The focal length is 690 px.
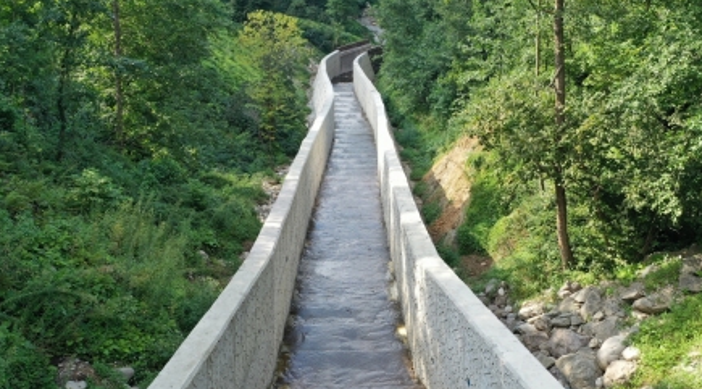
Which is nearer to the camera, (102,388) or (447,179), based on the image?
(102,388)

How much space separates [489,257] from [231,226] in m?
5.38

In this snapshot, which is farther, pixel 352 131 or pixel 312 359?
pixel 352 131

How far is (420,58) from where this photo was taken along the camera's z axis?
29.1 metres

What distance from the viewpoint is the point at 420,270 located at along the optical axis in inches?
338

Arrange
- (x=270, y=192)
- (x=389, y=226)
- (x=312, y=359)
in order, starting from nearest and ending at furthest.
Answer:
(x=312, y=359) → (x=389, y=226) → (x=270, y=192)

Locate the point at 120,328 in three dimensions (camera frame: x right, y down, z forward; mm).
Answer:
(-2535, 1471, 7509)

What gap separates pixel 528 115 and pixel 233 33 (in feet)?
30.5

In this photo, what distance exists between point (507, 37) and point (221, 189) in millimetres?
8885

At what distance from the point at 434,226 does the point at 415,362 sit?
28.9ft

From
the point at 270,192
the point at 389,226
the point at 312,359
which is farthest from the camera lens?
the point at 270,192

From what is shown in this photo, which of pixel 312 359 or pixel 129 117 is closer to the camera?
pixel 312 359

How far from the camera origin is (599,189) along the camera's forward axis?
36.0 ft

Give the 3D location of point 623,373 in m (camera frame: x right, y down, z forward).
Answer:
(3.51, 2.31, 8.90)

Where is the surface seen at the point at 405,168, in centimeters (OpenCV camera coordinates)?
(184, -87, 2331)

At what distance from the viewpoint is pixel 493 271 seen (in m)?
13.2

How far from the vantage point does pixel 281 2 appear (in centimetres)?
5251

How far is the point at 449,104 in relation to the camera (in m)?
25.4

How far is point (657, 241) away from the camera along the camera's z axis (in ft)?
36.7

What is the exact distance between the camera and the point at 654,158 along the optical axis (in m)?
9.98

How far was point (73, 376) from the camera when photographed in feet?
22.1

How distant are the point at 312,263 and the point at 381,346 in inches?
155

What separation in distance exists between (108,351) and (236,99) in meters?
18.4
